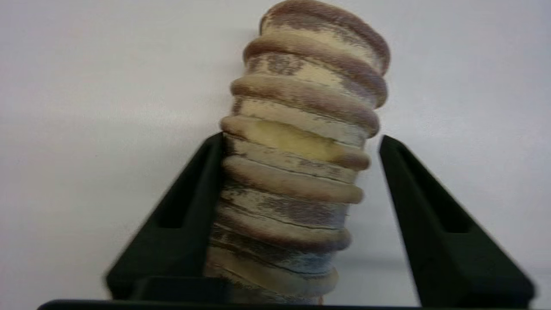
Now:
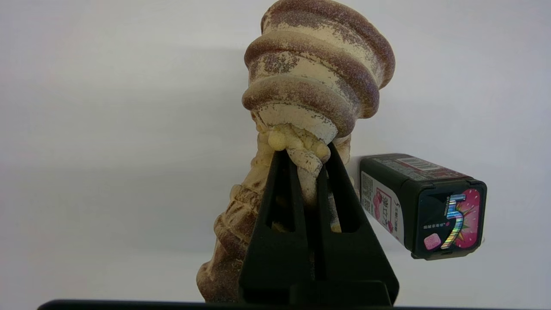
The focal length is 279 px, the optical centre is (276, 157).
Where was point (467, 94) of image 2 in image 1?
out of view
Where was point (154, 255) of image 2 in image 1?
out of view
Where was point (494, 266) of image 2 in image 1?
out of view
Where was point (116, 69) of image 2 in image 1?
[498, 175]
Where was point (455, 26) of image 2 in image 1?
out of view
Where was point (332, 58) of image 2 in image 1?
moved
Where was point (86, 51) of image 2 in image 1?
[467, 156]
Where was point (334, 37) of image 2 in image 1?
moved
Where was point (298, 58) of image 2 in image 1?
moved
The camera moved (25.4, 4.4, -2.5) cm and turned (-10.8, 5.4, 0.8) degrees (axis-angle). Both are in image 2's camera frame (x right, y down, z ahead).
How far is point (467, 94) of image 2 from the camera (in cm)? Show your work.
Same point in image 1: out of view, so can't triangulate
Depth: about 26.1 cm
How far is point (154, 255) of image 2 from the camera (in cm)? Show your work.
Same point in image 1: out of view, so can't triangulate
Depth: about 24.7 cm
